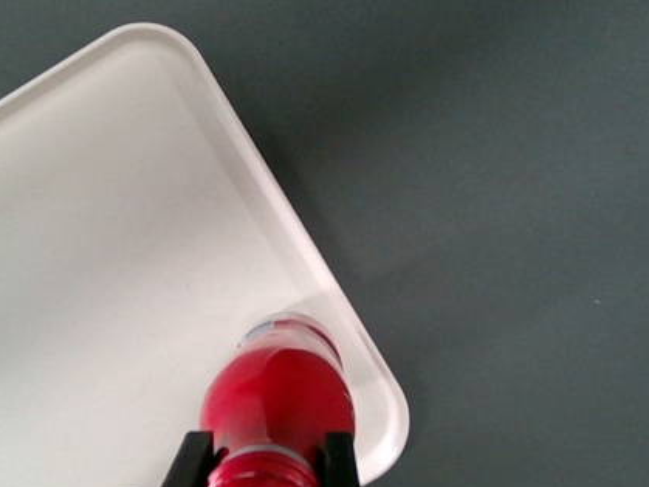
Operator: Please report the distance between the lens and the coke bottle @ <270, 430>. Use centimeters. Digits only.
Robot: 14.2
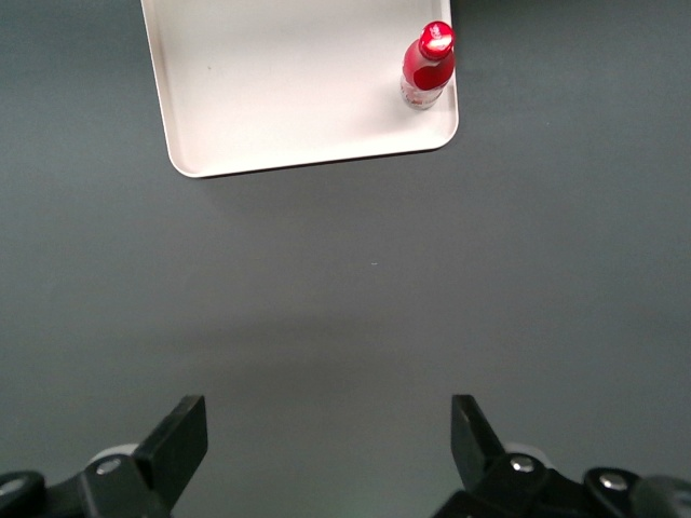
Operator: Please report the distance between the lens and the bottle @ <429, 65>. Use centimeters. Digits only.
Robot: 38.0
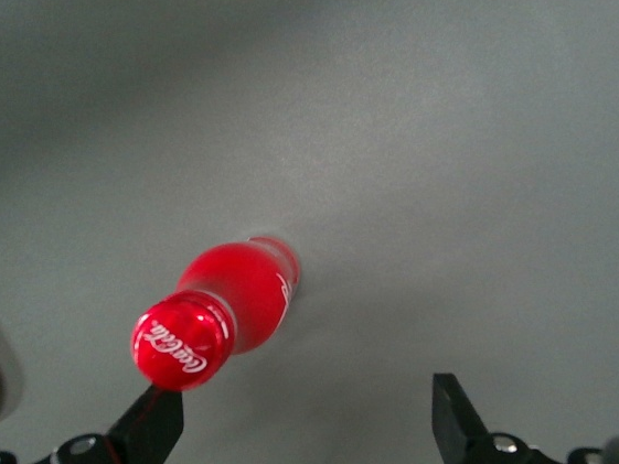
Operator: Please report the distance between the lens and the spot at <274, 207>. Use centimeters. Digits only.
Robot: 30.4
